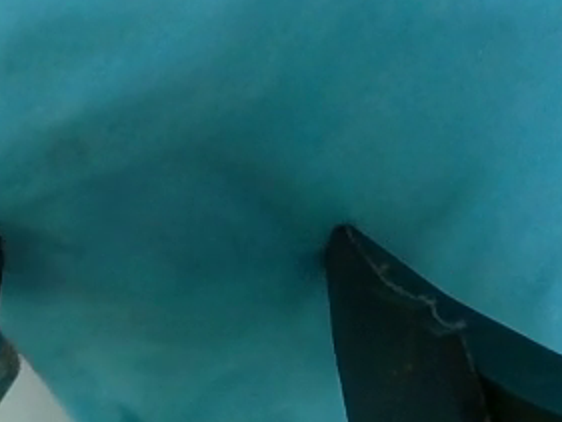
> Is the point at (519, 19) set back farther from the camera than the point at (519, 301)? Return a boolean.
False
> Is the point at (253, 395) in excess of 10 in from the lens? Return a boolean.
False
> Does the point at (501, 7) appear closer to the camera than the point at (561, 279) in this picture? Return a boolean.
True
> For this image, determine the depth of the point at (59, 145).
5.2 in
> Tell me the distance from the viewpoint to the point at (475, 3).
5.1 in
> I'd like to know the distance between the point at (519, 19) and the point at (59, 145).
3.1 in
